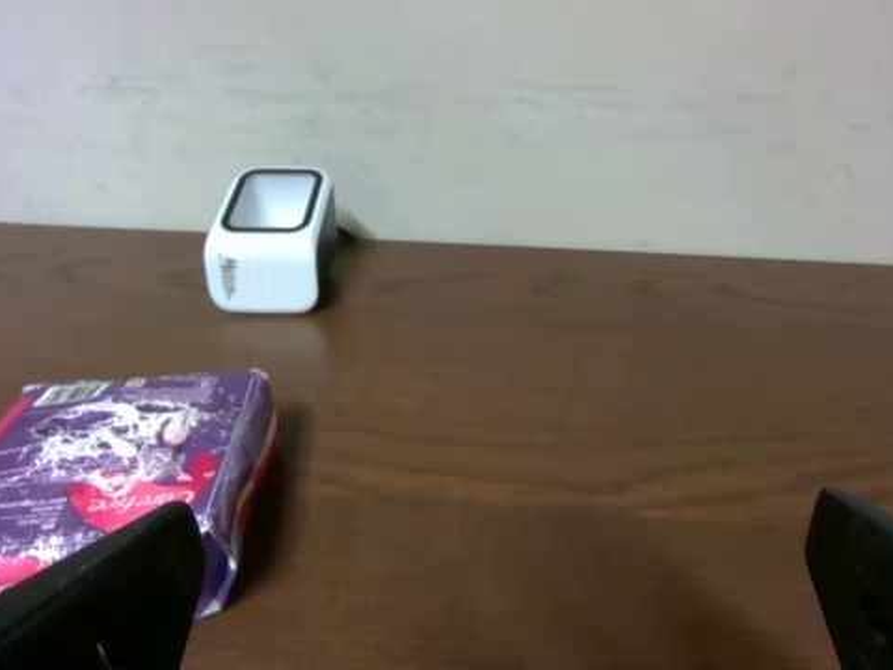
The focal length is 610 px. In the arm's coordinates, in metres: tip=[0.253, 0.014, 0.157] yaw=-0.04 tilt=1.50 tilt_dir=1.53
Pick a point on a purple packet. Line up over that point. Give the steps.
Purple packet: at (103, 449)
Where the gripper would land: below the image
Gap right in the image: about -0.174 m
Gap up in the image: about 0.138 m
Image right, in the arm's axes = (cos(yaw), sin(yaw)) = (cos(-0.04), sin(-0.04)) = (0.999, -0.040)
Image up, in the arm's axes = (-sin(yaw), cos(yaw)) = (0.040, 0.999)
Move = gap right * image right + gap up * image up = -0.174 * (0.999, -0.040) + 0.138 * (0.040, 0.999) = (-0.168, 0.145) m
Target = tip + move = (0.253, 0.014) + (-0.168, 0.145) = (0.085, 0.159) m
Distance to move = sqrt((-0.168)^2 + 0.145^2) = 0.222 m
Lined up before moving (within 0.02 m)? 0.222 >= 0.02, so no
